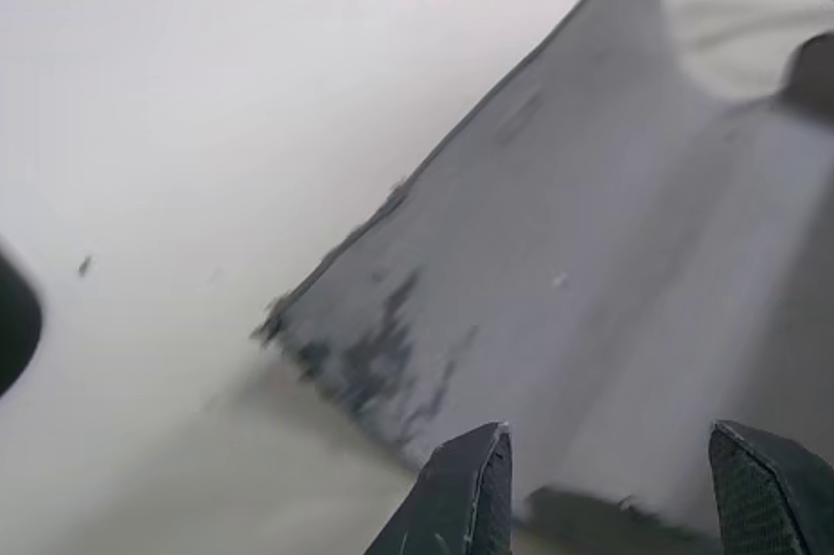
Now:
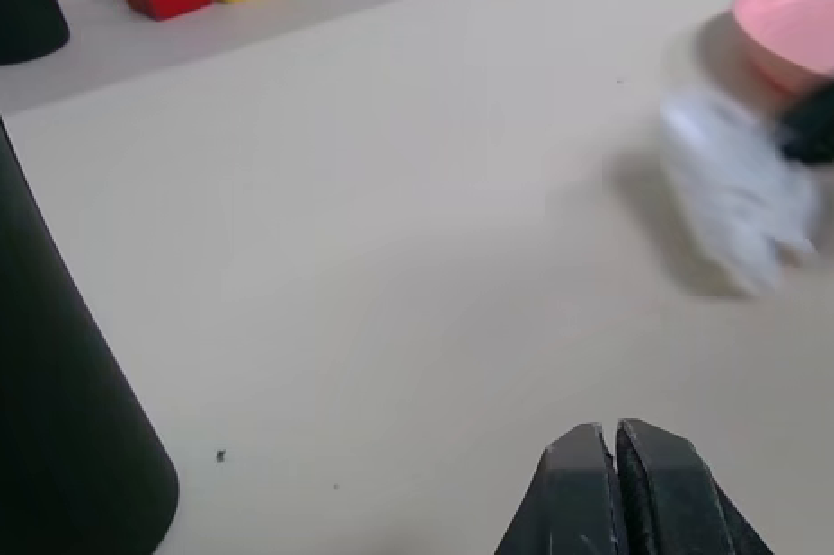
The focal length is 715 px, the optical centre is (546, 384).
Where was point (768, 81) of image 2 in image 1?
out of view
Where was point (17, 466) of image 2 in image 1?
out of view
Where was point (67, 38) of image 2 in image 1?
out of view
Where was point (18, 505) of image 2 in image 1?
out of view
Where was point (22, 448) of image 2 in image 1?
out of view
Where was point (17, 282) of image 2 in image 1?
out of view
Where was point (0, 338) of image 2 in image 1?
out of view
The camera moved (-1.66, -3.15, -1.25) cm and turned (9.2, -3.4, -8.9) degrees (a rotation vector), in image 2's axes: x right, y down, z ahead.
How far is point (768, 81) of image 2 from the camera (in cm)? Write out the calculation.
In image 1: out of view, so can't triangulate
Estimated depth: about 36.1 cm
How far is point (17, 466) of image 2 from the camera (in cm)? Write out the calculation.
In image 1: out of view, so can't triangulate
Estimated depth: about 14.3 cm
